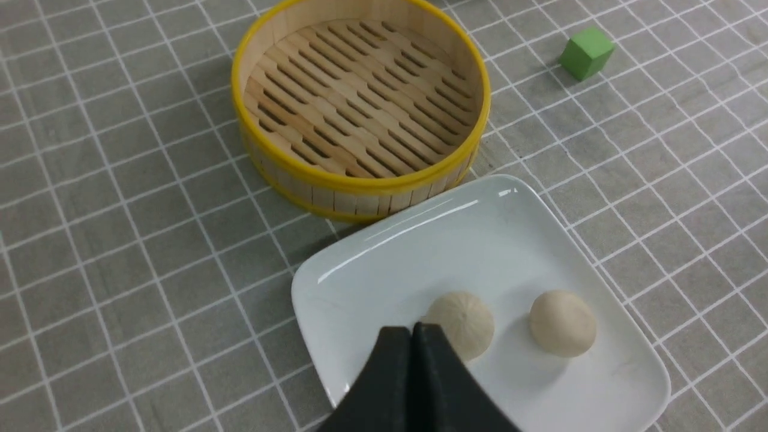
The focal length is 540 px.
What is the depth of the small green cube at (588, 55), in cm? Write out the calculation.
Actual size ≈ 4.5 cm
Opposite edges: (571, 38), (601, 68)
Apparent size = √((601 - 571)² + (68 - 38)²) = 42 px
Distance from the camera = focal length × actual size / apparent size = 540 × 4.5 / 42 = 57.9 cm
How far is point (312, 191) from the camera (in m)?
0.441
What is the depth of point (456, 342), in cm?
39.8
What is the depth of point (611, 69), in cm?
58.2
